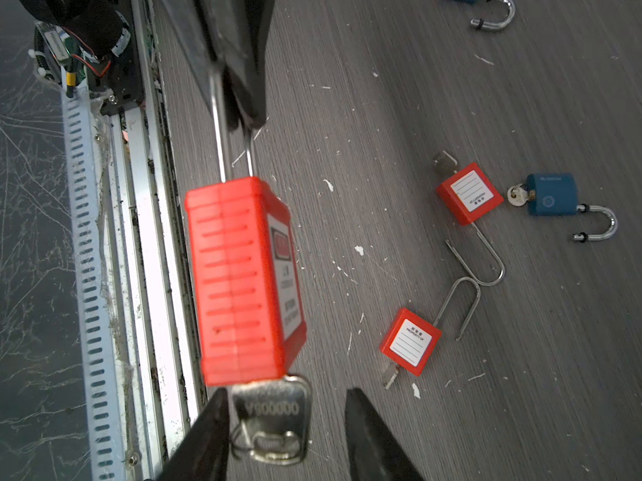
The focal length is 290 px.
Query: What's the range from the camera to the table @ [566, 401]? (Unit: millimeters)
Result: Its depth is about 288 millimeters.
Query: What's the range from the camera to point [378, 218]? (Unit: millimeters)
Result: Its depth is about 318 millimeters.
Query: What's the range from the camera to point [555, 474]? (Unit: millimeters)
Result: Its depth is about 280 millimeters.
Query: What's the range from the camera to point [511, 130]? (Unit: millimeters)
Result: Its depth is about 327 millimeters.
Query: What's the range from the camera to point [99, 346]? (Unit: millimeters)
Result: Its depth is about 306 millimeters.
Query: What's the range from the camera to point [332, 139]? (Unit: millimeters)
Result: Its depth is about 334 millimeters.
